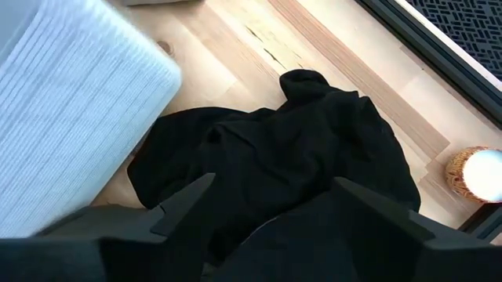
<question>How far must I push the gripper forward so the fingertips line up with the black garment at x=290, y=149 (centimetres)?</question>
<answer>12</answer>
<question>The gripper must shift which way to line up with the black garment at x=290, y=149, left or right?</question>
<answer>right</answer>
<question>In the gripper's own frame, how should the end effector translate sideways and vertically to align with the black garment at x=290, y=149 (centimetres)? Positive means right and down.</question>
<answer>(2, 3)</answer>
